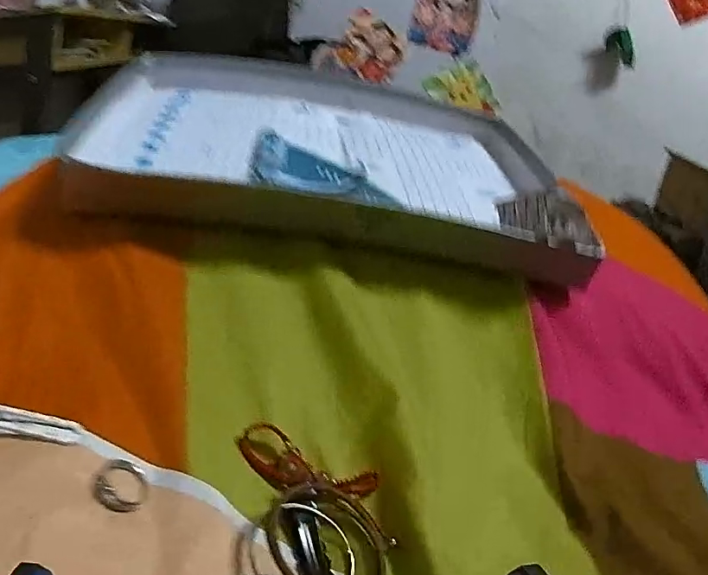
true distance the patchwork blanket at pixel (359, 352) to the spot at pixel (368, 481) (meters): 0.07
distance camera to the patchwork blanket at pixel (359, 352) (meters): 0.26
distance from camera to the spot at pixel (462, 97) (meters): 2.14
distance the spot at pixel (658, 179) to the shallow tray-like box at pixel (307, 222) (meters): 2.58
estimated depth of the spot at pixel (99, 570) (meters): 0.15
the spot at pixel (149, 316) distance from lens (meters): 0.25
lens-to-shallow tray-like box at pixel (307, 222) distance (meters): 0.30
